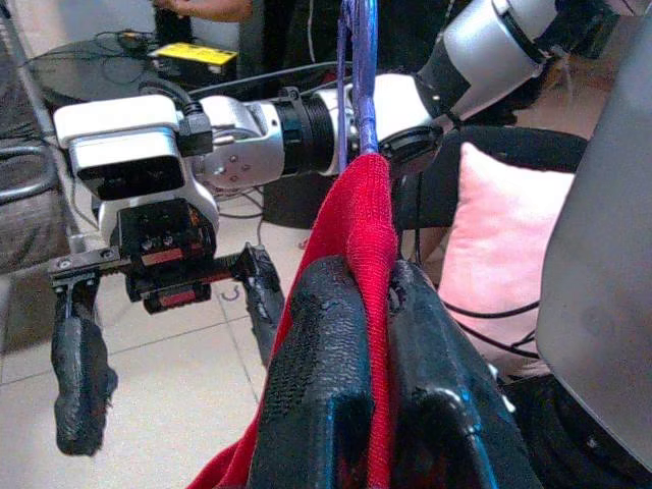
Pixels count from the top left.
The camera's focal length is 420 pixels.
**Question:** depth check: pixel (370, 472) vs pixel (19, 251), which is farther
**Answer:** Pixel (19, 251)

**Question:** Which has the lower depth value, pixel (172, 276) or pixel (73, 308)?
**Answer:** Pixel (73, 308)

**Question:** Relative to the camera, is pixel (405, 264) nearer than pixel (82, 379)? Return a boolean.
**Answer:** True

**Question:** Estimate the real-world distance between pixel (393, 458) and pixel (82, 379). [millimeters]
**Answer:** Approximately 159 mm

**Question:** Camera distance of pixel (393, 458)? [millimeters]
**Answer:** Approximately 62 mm

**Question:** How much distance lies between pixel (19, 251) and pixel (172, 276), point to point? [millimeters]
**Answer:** Approximately 852 mm

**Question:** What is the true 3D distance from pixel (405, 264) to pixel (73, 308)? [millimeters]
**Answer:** Approximately 184 mm

